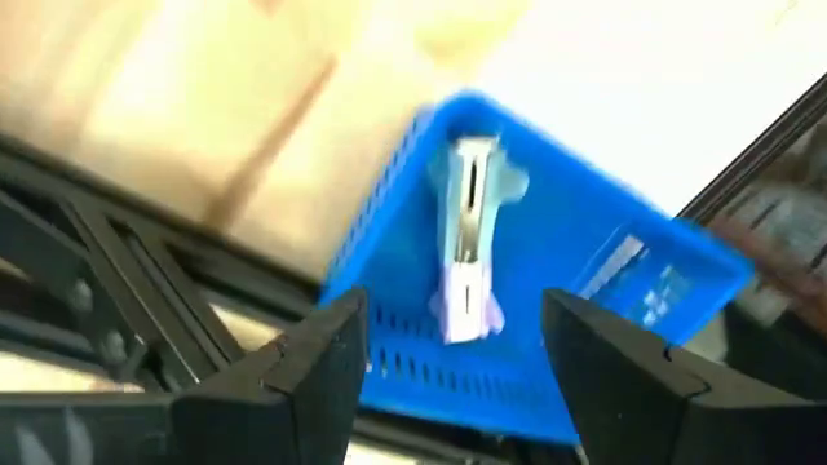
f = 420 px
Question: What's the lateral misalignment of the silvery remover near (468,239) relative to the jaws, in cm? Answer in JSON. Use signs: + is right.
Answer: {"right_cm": 1.1}

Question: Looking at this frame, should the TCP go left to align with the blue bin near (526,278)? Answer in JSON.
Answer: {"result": false}

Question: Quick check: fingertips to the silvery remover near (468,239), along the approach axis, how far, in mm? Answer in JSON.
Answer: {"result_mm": 63}

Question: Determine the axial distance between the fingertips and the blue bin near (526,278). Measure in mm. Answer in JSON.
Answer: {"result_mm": 100}

